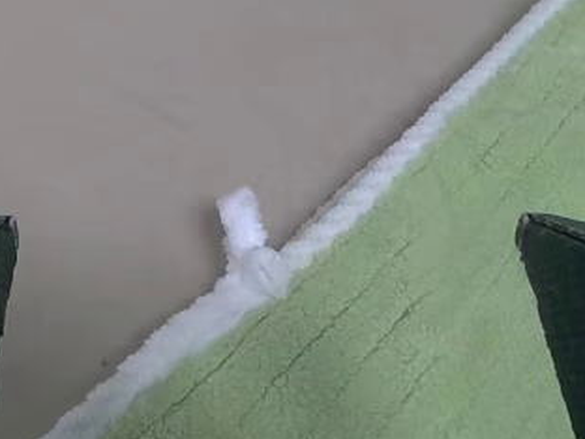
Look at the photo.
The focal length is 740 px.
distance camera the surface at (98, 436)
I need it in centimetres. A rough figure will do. I'd estimate 16 cm.
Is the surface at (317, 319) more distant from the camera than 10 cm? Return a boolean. True
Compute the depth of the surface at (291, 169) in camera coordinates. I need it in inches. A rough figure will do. That's 9 in.
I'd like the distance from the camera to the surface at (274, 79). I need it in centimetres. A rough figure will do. Approximately 26 cm.
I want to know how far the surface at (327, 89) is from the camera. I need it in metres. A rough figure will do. Estimated at 0.27 m.
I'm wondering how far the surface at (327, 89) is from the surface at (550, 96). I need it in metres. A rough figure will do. Just about 0.09 m.
